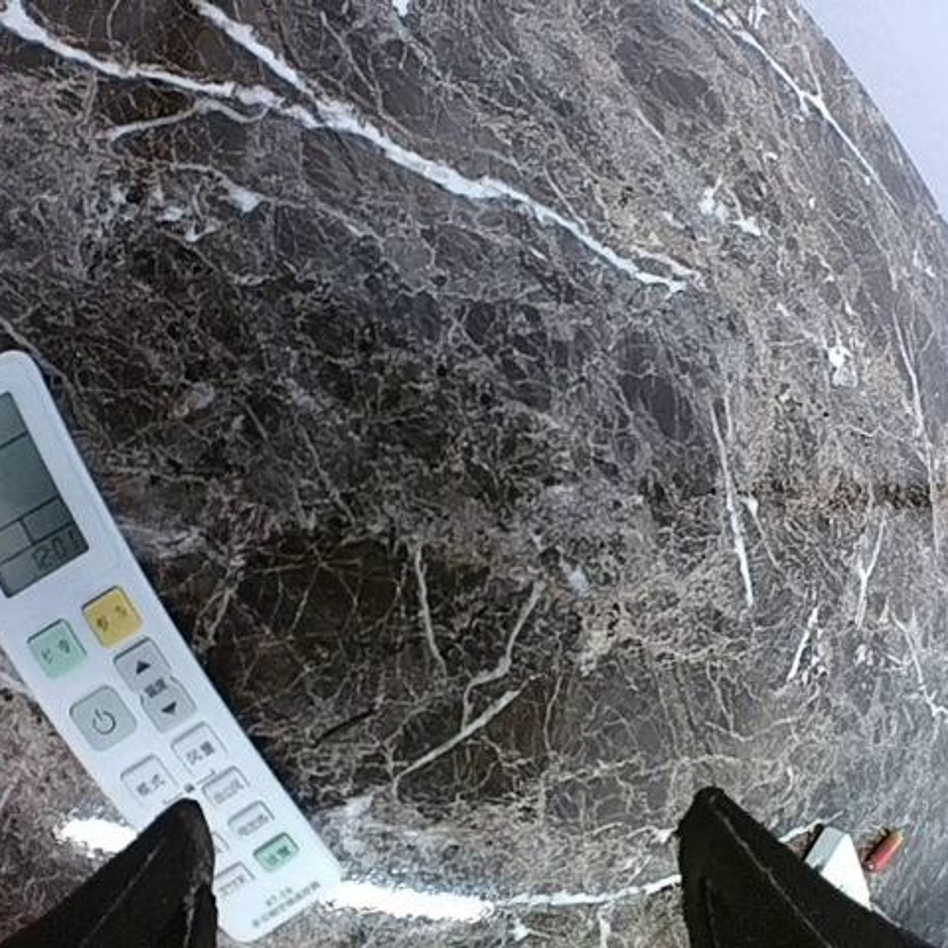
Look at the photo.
How far is the fingertip position from the remote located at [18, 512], in centimeters?
10.3 centimetres
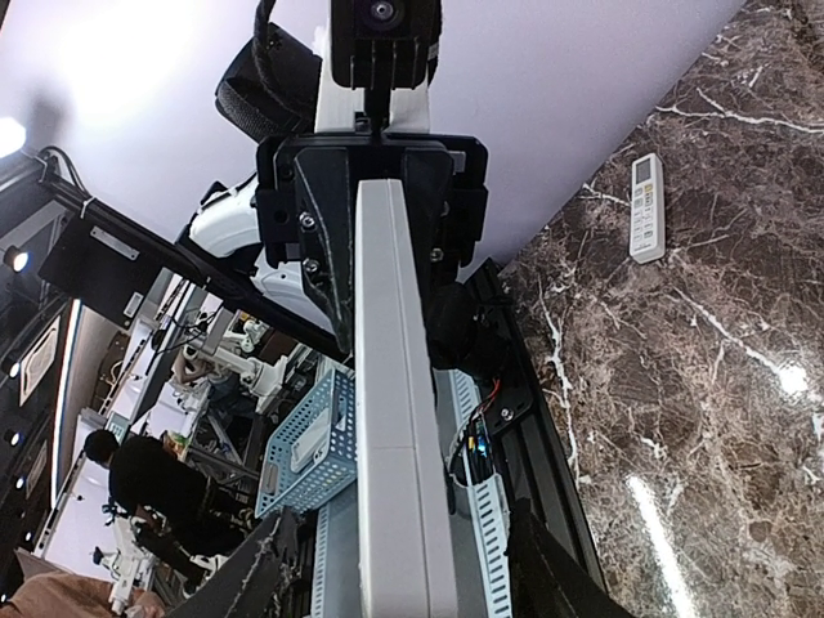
How far is the fingertip position from the small white remote, in centimeters?
42.6 centimetres
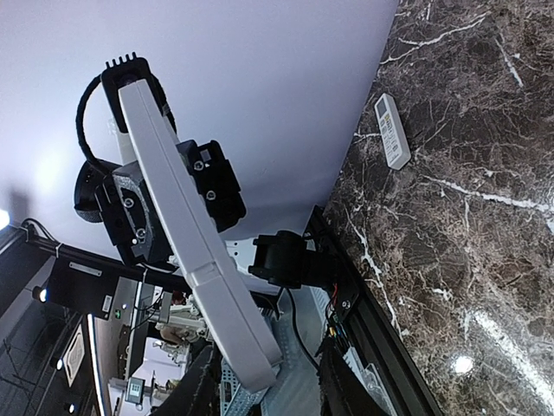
How far is the fingertip position from the small white remote, in centimeters?
38.9 centimetres
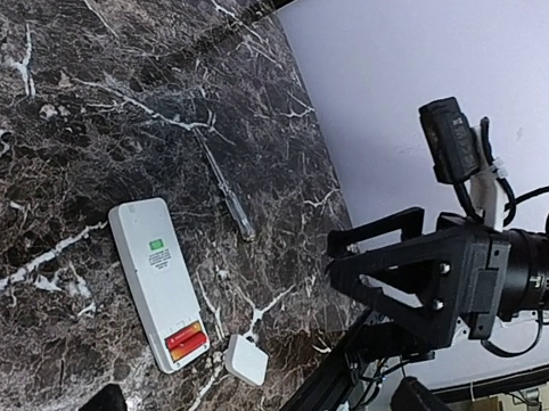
How far is the fingertip position from the small white remote, in centimeters?
21.4 centimetres
